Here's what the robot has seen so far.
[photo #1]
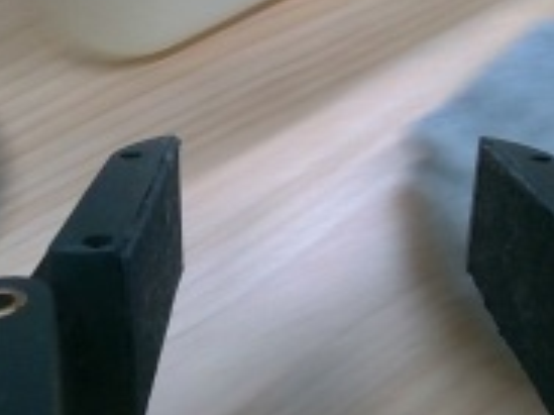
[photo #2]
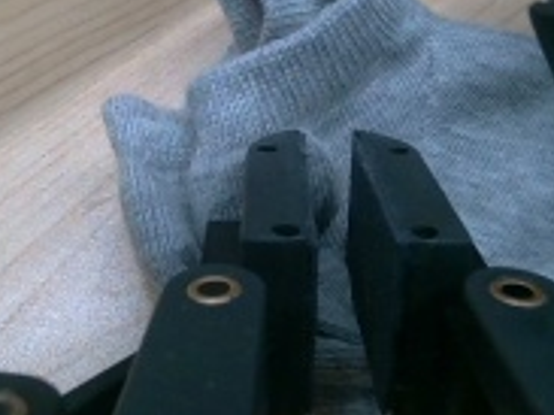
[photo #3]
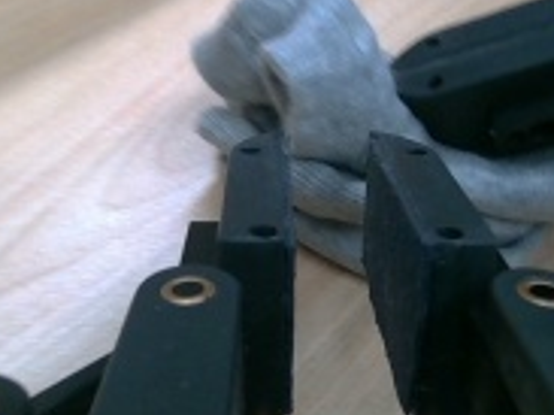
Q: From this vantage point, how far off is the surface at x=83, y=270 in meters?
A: The image puts the surface at x=83, y=270 at a depth of 0.133 m.
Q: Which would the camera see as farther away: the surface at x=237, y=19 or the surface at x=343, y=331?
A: Of the surface at x=237, y=19 and the surface at x=343, y=331, the more remote from the camera is the surface at x=343, y=331.
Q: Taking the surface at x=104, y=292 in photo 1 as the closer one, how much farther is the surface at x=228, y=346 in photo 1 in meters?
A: Taking the surface at x=104, y=292 in photo 1 as the reference, the surface at x=228, y=346 in photo 1 is farther away by 0.065 m.
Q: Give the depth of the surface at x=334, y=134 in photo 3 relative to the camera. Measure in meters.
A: The surface at x=334, y=134 in photo 3 lies at roughly 0.107 m from the camera.
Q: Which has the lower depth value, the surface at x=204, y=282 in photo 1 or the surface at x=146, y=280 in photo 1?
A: Measured from the camera, the closer of the surface at x=204, y=282 in photo 1 and the surface at x=146, y=280 in photo 1 is the surface at x=146, y=280 in photo 1.
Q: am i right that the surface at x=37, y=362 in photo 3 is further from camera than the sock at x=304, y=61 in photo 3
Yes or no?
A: Yes
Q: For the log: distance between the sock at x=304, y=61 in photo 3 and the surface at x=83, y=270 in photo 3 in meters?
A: The distance from the sock at x=304, y=61 in photo 3 to the surface at x=83, y=270 in photo 3 is 0.065 m.
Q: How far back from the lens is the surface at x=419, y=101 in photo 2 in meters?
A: The depth of the surface at x=419, y=101 in photo 2 is 0.108 m.
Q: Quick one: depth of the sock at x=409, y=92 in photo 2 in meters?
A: Seen from the camera, the sock at x=409, y=92 in photo 2 lies at a depth of 0.107 m.
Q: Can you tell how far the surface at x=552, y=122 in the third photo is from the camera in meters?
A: The distance from the camera to the surface at x=552, y=122 in the third photo is 0.108 m.
